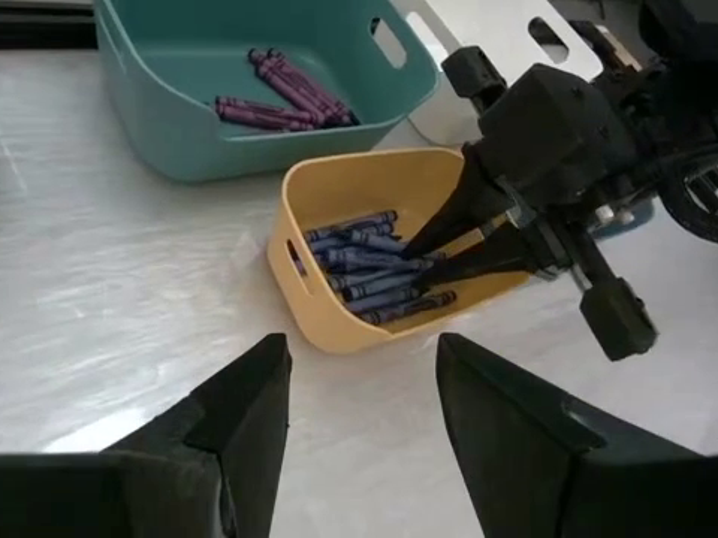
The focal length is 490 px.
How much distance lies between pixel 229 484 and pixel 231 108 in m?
0.309

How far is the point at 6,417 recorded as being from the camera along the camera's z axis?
18.5 centimetres

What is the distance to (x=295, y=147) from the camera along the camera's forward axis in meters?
0.293

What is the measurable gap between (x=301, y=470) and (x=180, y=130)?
0.182 m

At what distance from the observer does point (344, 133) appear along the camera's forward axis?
30.7 centimetres

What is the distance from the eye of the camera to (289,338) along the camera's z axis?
0.894 ft

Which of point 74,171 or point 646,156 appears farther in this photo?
point 74,171

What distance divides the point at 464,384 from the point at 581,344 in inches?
13.55

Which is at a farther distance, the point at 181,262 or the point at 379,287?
the point at 379,287

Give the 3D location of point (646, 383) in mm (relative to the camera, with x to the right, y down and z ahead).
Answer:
(233, 93, 411)

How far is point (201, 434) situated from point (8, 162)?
257 millimetres

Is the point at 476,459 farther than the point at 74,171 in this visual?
No

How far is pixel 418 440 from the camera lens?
27.8 centimetres

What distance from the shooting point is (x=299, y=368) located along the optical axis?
0.266m

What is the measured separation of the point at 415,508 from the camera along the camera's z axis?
0.836 ft

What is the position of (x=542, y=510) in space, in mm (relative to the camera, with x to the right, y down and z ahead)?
(25, 33, 67)

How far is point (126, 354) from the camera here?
0.223 metres
